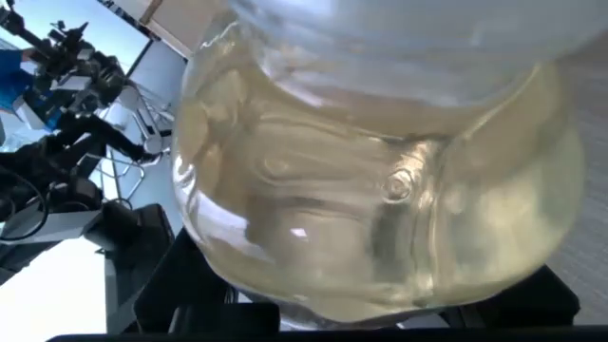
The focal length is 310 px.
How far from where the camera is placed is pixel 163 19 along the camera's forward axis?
2.392ft

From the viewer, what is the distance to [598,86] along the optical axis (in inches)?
12.69

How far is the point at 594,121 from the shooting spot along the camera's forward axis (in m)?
0.311

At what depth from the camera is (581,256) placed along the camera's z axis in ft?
0.893

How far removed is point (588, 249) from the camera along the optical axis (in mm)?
272

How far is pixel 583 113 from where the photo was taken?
0.319m
